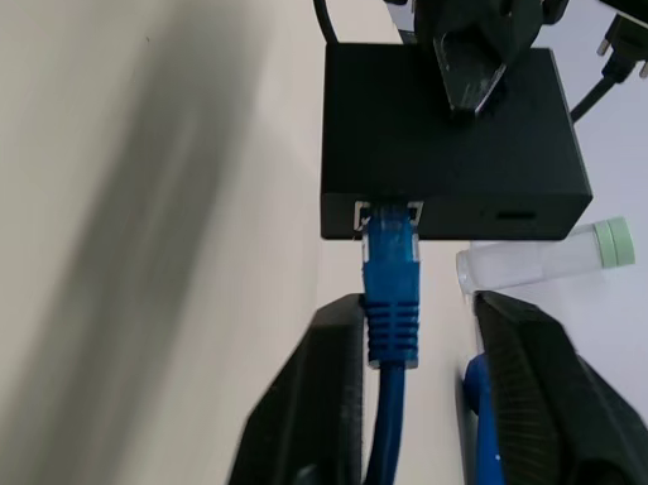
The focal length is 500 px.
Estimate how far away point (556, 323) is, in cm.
8.0
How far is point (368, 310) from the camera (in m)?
0.096
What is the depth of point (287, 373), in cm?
7.3
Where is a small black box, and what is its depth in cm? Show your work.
Position in the image: (499, 176)
Edge pixels: (322, 142), (575, 142)
Size in the image = 575 - 322 = 253 px
True size ≈ 5.8 cm
Distance = focal length * true size / size in the image = 500 * 5.8 / 253 = 11.5 cm
